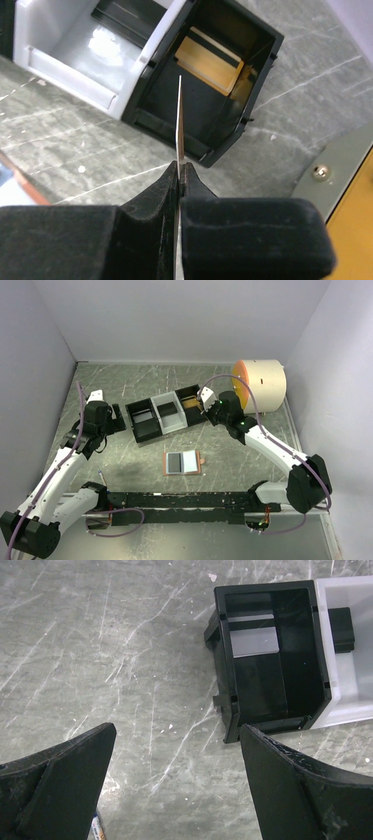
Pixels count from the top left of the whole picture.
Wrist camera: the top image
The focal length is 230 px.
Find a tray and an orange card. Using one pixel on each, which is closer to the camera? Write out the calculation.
Tray: pixel (263, 65), depth: about 26.6 cm
Orange card: pixel (208, 60), depth: about 32.3 cm
Comparison: 26.6 < 32.3
Closer: tray
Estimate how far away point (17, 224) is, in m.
0.032
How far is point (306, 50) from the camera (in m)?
0.384
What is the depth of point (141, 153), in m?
0.290
